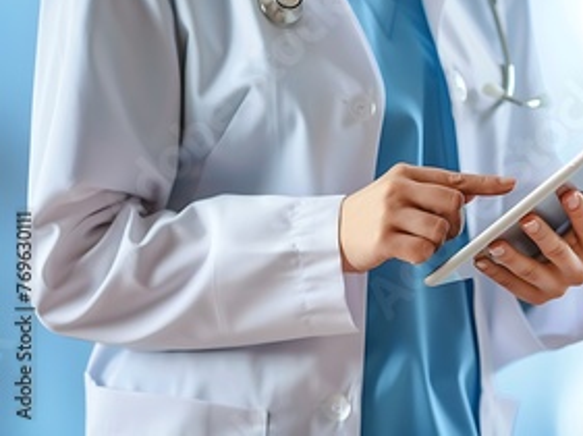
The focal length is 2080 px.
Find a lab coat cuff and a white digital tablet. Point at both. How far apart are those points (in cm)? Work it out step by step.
Lab coat cuff: pixel (322, 268), depth ≈ 162.3 cm
White digital tablet: pixel (581, 177), depth ≈ 160.6 cm
Difference across the image ≈ 21.5 cm
Depth difference = 162.3 - 160.6 = 1.7 cm
Total distance = sqrt(difference across the image^2 + depth difference^2) = sqrt(21.5^2 + 1.7^2) = 21.6 cm
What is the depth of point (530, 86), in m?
1.959
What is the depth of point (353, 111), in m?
1.675
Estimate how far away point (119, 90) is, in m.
1.598
